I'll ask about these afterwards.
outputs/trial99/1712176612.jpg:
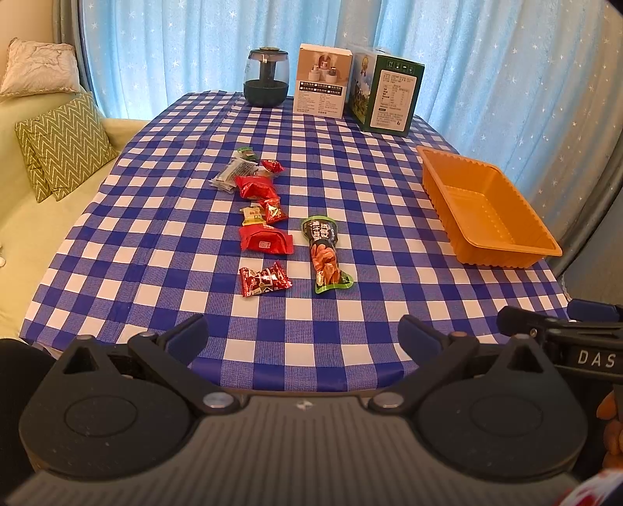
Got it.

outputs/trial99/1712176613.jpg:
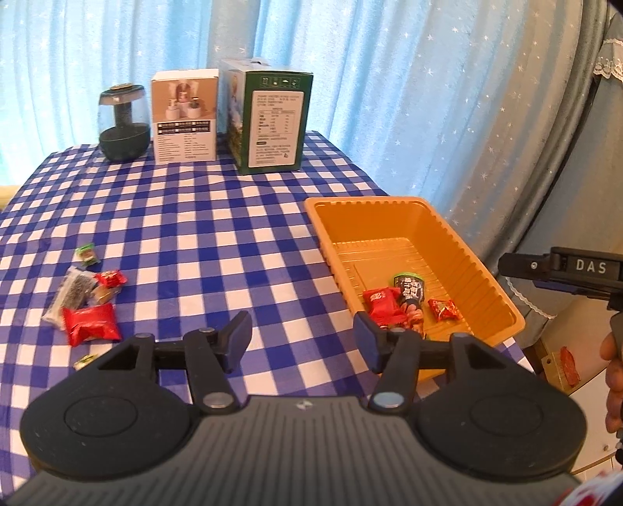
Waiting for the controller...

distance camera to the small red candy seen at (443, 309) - 34.3 centimetres
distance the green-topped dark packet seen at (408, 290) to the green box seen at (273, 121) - 37.0 centimetres
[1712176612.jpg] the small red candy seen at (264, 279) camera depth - 31.1 centimetres
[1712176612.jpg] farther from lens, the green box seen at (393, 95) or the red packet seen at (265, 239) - The green box
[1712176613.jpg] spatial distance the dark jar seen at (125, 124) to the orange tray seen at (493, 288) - 74.8 centimetres
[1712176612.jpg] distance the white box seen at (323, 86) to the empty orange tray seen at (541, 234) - 60.8 centimetres
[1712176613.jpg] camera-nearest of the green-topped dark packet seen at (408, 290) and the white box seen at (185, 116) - The green-topped dark packet
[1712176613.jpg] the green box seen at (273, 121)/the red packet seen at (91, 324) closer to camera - The red packet
